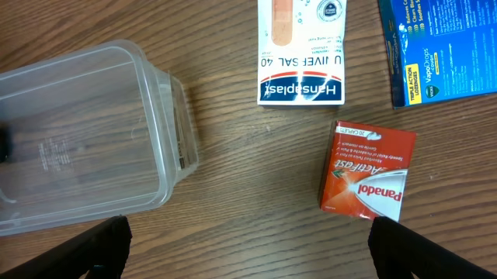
> If I want the fingers aimed exactly at the blue cardboard carton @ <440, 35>, how do I shift them without going forward, in centimetres? Spell it out.
Seventeen centimetres right, then six centimetres up.
> how much do we shift the wrist sideways to center the fingers on the container @ <95, 117>
Use centimetres. Spell it out.
Nineteen centimetres left.
